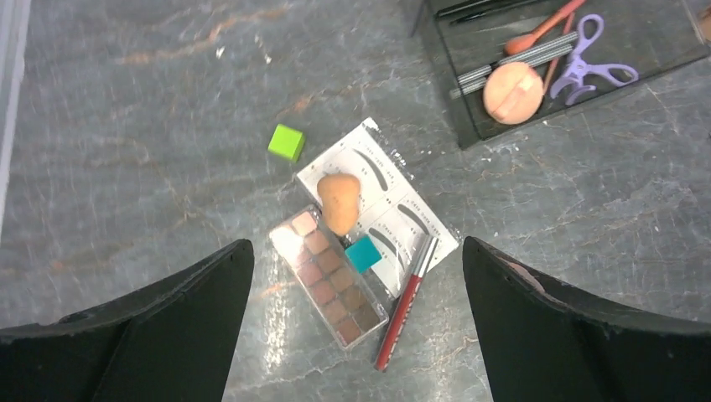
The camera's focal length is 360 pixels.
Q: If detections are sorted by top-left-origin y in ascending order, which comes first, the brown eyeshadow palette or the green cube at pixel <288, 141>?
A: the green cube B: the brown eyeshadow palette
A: A
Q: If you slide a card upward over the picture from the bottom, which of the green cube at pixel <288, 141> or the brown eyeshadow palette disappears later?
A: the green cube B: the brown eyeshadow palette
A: A
